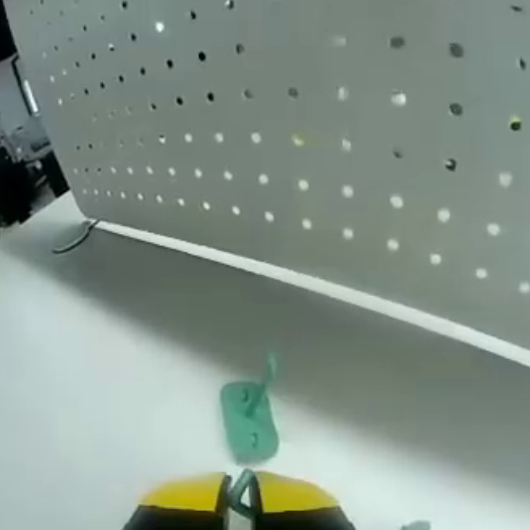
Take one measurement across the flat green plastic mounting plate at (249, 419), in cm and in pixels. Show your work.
Actual span ≈ 2.5 cm
Edges: (222, 412), (272, 410)
Apparent span = √((272 - 222)² + (412 - 410)²) = 50 px
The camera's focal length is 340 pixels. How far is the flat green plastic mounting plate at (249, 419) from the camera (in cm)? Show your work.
Distance from the camera = focal length · actual span / apparent span = 340 · 2.5 / 50 = 17.0 cm
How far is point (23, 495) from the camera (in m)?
0.15
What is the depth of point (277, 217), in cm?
20.3
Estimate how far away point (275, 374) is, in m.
0.18
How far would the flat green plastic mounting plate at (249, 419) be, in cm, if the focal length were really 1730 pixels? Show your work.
Distance from the camera = focal length · actual span / apparent span = 1730 · 2.5 / 50 = 86.5 cm
